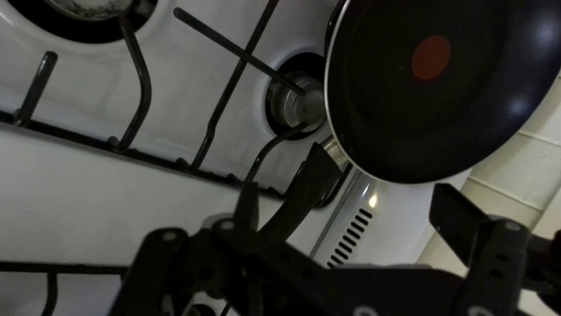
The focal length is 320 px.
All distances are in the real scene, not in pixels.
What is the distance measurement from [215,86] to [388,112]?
0.614ft

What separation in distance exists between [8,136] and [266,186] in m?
0.229

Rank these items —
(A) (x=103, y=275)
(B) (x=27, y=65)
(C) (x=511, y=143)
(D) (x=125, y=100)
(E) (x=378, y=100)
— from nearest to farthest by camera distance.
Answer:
(B) (x=27, y=65)
(D) (x=125, y=100)
(A) (x=103, y=275)
(E) (x=378, y=100)
(C) (x=511, y=143)

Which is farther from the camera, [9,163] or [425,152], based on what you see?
[425,152]

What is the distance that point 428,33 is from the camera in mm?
322

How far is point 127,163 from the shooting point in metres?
0.262

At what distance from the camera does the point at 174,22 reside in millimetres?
251

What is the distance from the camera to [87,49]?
22.5 cm

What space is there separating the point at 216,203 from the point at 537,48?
14.70 inches

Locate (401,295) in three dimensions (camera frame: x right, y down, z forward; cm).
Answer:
(3.1, 3.6, 8.5)

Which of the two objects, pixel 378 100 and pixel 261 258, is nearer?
pixel 261 258

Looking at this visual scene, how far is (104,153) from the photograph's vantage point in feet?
0.816

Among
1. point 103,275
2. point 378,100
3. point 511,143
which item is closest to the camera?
point 103,275

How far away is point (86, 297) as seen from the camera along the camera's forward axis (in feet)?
0.958

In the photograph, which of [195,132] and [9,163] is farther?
[195,132]

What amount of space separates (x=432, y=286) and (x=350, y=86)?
0.829ft

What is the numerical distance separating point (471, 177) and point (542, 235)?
0.345 ft

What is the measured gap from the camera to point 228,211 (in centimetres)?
34.4

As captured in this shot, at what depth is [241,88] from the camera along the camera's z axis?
0.313 meters

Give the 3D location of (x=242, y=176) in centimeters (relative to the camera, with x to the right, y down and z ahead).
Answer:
(-4.4, 1.8, 34.5)

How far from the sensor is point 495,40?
0.345 m

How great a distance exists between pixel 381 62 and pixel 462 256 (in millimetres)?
233

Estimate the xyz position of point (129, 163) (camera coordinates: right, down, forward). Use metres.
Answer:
(-0.125, 0.003, 0.262)
